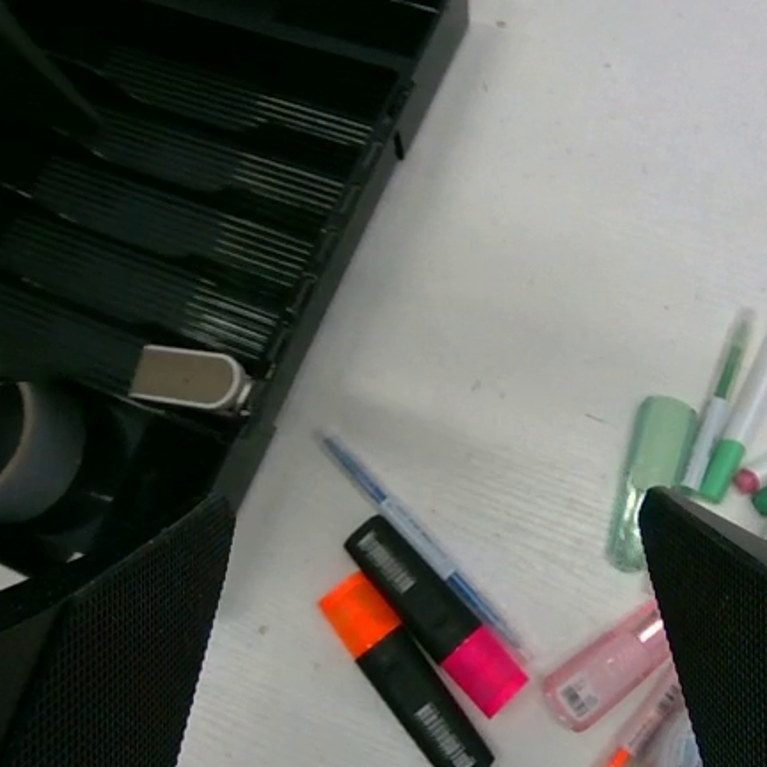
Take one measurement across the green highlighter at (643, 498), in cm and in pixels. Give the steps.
Real span ≈ 8.7 cm
Edge pixels: (623, 570), (672, 398)
Span in pixels = √((672 − 623)² + (570 − 398)²) = 179 px
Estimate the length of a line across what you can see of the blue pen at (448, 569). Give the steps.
Real span ≈ 14.5 cm
Edge pixels: (322, 434), (524, 651)
Span in pixels = √((524 − 322)² + (651 − 434)²) = 296 px
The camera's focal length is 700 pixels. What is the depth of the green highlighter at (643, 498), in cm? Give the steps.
Depth = focal length × real span / span in pixels = 700 × 8.7 / 179 = 34.0 cm
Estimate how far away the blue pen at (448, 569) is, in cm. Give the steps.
Depth = focal length × real span / span in pixels = 700 × 14.5 / 296 = 34.3 cm
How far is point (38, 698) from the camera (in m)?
0.077
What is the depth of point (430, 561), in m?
0.332
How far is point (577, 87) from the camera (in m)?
0.406
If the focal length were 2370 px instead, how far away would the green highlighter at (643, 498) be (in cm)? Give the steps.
Depth = focal length × real span / span in pixels = 2370 × 8.7 / 179 = 115.2 cm
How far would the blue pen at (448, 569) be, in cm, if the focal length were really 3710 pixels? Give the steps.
Depth = focal length × real span / span in pixels = 3710 × 14.5 / 296 = 181.7 cm
